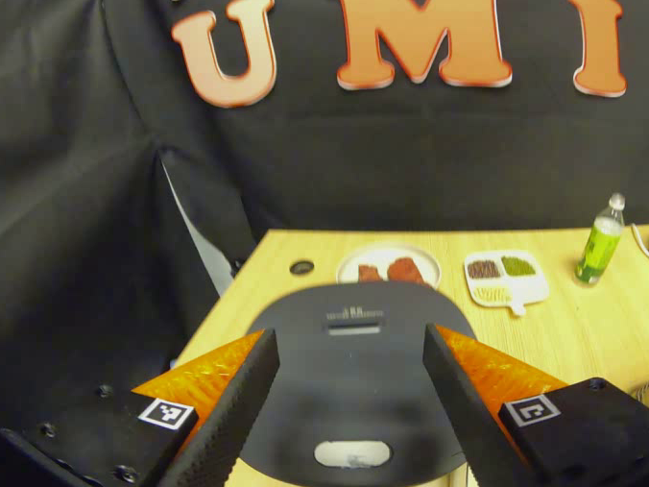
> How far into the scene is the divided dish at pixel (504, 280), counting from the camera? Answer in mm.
It's about 518 millimeters away.
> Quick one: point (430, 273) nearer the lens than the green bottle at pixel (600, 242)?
No
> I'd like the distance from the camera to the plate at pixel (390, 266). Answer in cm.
Estimated at 63.3 centimeters.
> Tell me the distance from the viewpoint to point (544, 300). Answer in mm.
Close to 455 millimeters.
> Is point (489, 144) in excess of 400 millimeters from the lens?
Yes
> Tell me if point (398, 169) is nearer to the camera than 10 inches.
No
